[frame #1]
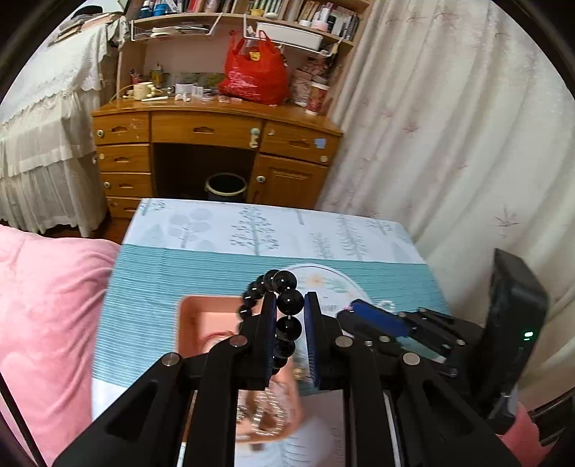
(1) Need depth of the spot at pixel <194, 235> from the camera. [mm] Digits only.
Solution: 365
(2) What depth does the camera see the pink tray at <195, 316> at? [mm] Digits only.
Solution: 267
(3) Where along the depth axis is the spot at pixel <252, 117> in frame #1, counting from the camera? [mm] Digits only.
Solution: 772
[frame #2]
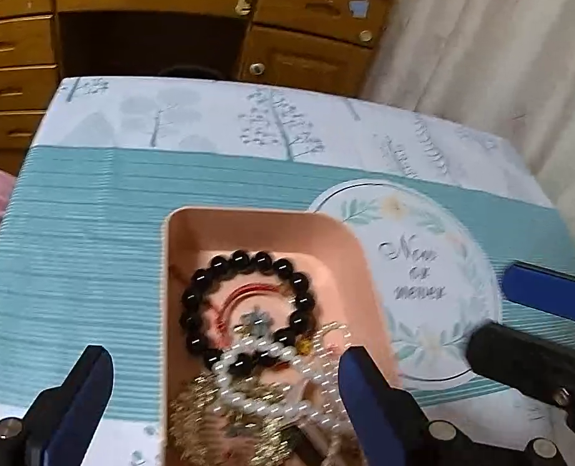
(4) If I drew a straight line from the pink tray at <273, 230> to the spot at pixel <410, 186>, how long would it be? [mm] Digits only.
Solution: 191
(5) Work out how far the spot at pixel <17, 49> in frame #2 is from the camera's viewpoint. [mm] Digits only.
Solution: 743
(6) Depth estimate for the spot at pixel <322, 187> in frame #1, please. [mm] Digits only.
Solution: 1066
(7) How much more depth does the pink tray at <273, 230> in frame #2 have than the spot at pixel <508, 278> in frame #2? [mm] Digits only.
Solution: 107
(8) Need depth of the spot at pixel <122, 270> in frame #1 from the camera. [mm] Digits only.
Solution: 277
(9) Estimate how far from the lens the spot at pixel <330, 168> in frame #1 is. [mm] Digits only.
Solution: 985
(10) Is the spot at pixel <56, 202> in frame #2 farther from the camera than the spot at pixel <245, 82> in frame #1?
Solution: no
